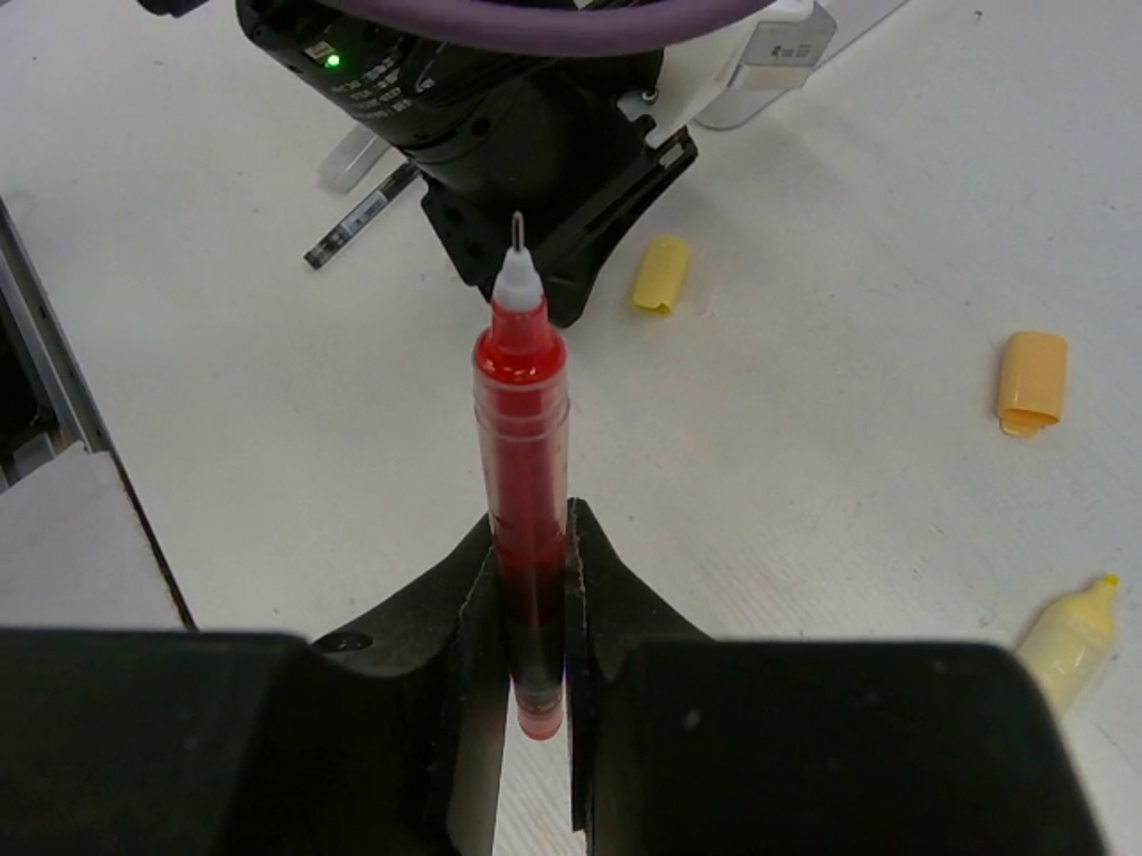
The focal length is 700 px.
### Let me know the depth of the yellow cap at <1032, 378>.
Options: 0.30 m | 0.17 m | 0.52 m | 0.10 m
0.30 m

### The yellow cap at <1032, 378>: how long?
Options: 0.02 m | 0.01 m | 0.05 m | 0.03 m
0.05 m

### Of the red pen at <521, 355> and the yellow marker at <1067, 642>, which lies nearer to the camera?
Options: the red pen | the yellow marker
the red pen

